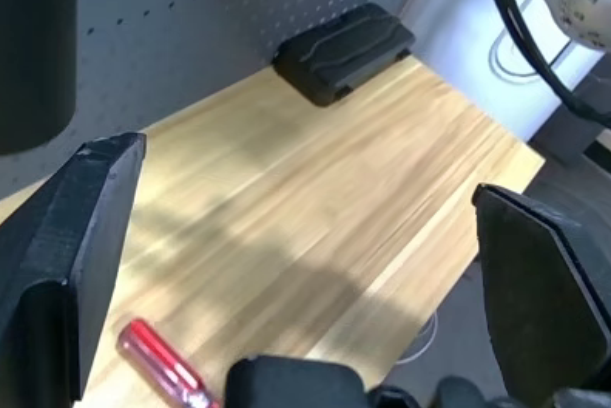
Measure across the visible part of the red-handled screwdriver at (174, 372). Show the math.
Actual size ≈ 2.3 cm
Edges: (159, 387), (185, 362)
Size in the image = √((185 - 159)² + (387 - 362)²) = 36 px
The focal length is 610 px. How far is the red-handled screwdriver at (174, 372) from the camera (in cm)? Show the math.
Distance = focal length × actual size / size in the image = 610 × 2.3 / 36 = 39.0 cm
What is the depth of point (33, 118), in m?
0.24
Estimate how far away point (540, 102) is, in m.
1.11
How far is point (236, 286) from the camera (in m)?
0.47
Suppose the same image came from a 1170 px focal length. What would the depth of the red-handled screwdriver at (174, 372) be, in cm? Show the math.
Distance = focal length × actual size / size in the image = 1170 × 2.3 / 36 = 74.8 cm
